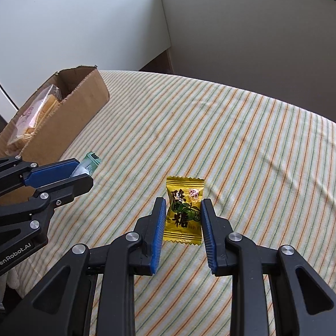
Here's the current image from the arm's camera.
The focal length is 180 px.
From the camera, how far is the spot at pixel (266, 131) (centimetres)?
17.3 centimetres

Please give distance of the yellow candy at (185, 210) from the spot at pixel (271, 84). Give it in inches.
24.8 inches

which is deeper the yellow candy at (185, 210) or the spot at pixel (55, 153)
The spot at pixel (55, 153)

